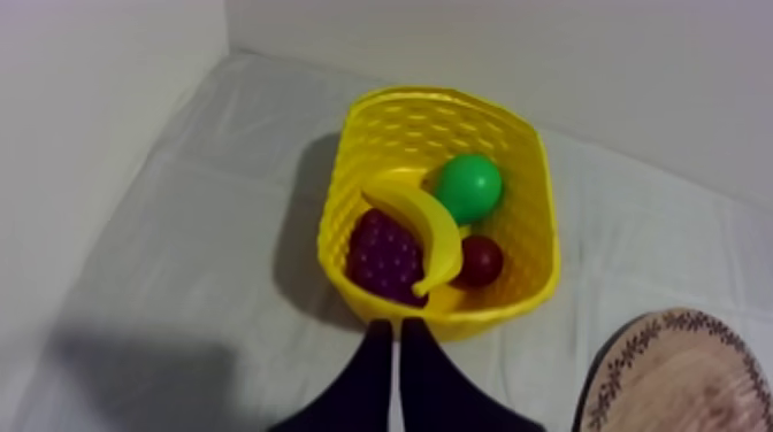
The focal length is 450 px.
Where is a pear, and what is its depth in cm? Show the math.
Pixel: (468, 187)
Edge pixels: (448, 161), (492, 212)
Span in the image = √((492 − 448)² + (212 − 161)²) = 67 px
Actual span ≈ 7.2 cm
Depth = focal length × actual span ÷ span in the image = 450 × 7.2 ÷ 67 = 48.4 cm
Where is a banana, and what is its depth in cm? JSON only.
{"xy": [427, 236], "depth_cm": 42.4}
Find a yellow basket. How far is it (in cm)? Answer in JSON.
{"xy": [532, 172], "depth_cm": 42.9}
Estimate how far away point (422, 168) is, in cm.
53.1
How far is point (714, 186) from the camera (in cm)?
60.3
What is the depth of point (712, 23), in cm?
42.6
